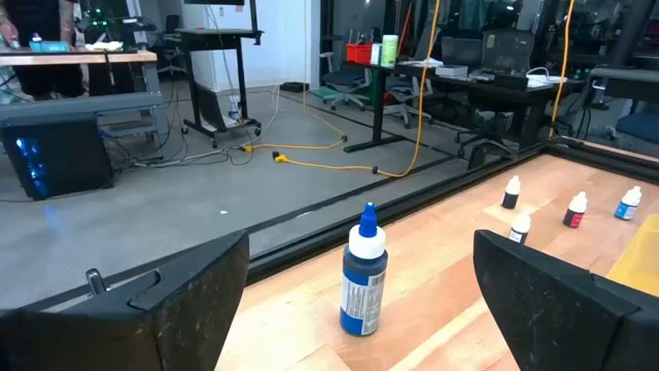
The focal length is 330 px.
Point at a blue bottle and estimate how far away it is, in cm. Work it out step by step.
Position in the image: (362, 273)
Edge pixels: (343, 268), (385, 270)
Size in the image = √((385 − 343)² + (270 − 268)²) = 42 px
True size ≈ 3.2 cm
Distance from the camera = focal length × true size ÷ size in the image = 330 × 3.2 ÷ 42 = 25.1 cm
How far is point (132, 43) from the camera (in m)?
2.51
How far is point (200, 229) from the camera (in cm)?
181.9
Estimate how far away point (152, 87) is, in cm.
238.1
